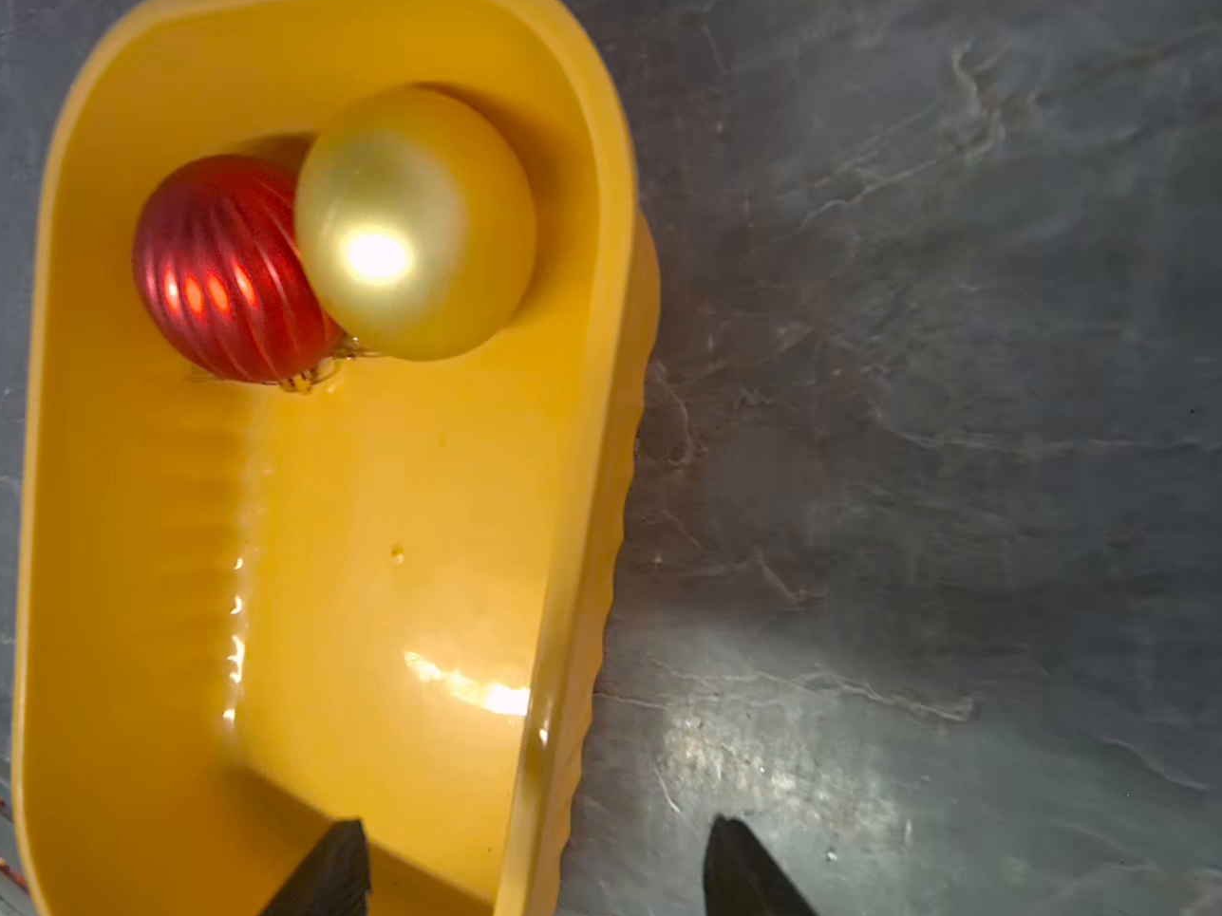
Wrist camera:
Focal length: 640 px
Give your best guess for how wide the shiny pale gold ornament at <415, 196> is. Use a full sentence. The breadth of the shiny pale gold ornament at <415, 196> is about 0.055 m.
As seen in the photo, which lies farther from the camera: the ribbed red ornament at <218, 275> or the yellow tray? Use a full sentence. Between the ribbed red ornament at <218, 275> and the yellow tray, the object deeper in the scene is the yellow tray.
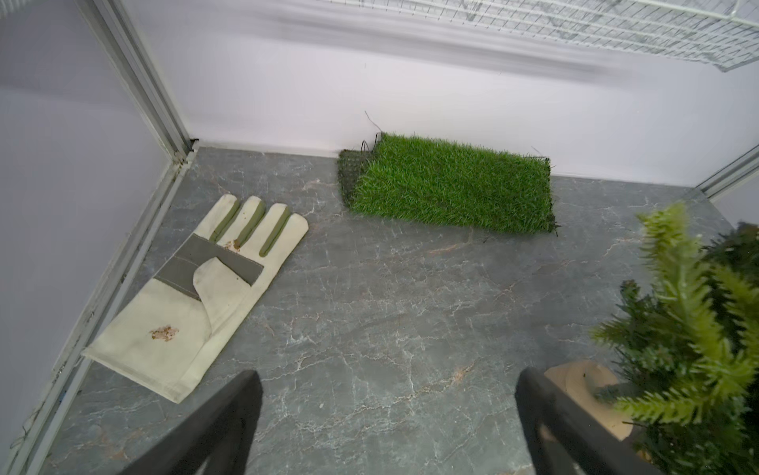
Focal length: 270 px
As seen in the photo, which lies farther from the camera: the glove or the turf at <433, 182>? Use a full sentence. Between the glove and the turf at <433, 182>, the object deeper in the scene is the turf.
